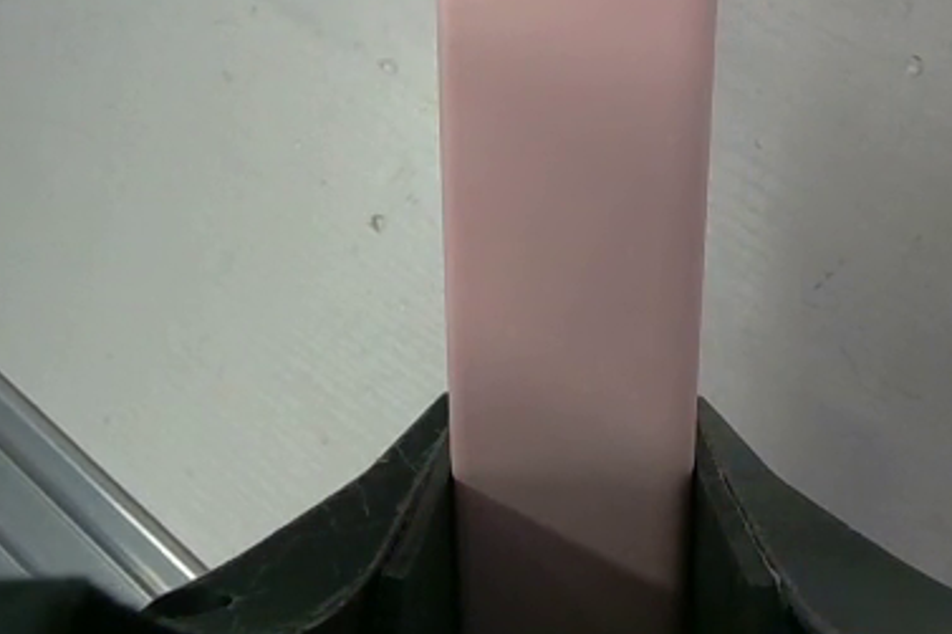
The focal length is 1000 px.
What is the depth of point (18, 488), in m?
0.303
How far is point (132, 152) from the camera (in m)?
0.265
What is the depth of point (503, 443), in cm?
10.9
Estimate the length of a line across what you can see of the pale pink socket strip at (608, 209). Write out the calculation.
Real span: about 2.7 cm
Opposite edges: (445, 209), (703, 209)
Span in the image = 703 - 445 = 258 px
